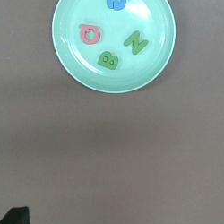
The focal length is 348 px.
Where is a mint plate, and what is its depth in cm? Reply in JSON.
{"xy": [153, 13], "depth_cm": 56.9}
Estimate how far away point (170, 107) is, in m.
0.601
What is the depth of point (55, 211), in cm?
63.5
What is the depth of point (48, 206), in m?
0.633
